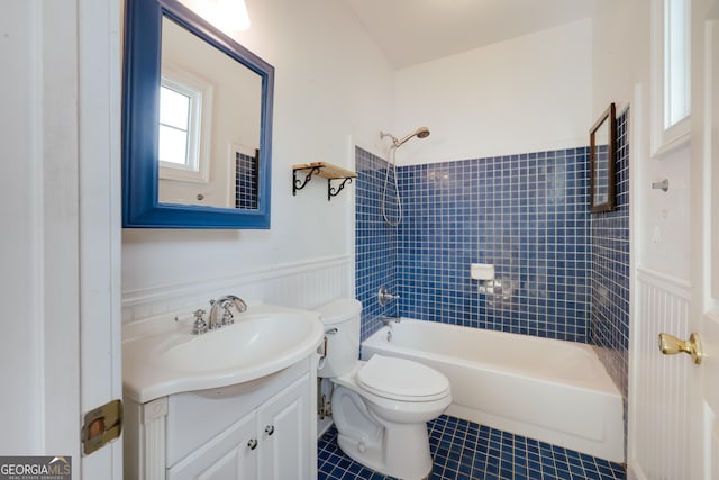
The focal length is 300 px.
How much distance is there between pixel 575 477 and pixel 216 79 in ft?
7.97

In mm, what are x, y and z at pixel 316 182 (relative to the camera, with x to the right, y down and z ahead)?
(-251, -332, 1734)

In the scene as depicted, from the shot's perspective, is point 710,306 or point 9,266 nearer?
point 9,266

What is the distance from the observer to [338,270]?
1.94m

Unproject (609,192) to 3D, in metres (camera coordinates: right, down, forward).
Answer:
(1.42, -0.27, 1.70)

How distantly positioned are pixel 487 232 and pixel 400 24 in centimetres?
172

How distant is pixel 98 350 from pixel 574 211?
2.67 metres

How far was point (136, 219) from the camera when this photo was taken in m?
0.86

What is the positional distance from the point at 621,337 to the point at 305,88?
84.1 inches

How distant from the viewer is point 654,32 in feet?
3.83

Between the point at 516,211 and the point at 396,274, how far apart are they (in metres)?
1.14

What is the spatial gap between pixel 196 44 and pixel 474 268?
2.27m

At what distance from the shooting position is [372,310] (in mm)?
2344

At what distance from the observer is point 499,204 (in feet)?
7.96

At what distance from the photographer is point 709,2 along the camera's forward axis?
0.54m

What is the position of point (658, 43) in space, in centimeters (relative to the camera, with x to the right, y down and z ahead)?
(115, -75, 115)

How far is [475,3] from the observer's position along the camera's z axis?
200cm

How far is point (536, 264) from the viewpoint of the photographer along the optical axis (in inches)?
91.7

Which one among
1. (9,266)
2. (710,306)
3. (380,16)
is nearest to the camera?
(9,266)

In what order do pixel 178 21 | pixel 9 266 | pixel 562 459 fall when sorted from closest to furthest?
pixel 9 266, pixel 178 21, pixel 562 459

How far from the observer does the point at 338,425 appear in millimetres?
1712

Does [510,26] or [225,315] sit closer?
[225,315]
